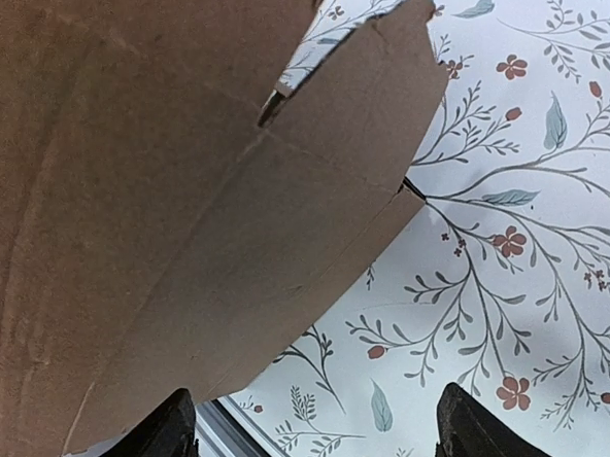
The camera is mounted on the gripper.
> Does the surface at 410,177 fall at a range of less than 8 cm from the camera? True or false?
False
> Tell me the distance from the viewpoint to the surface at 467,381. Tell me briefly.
I'd estimate 15.0 cm.
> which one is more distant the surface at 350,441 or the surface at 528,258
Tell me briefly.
The surface at 350,441, it's more distant.
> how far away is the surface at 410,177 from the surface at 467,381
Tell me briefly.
Roughly 11.2 cm.
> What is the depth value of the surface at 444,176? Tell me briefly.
That's 17.4 cm.
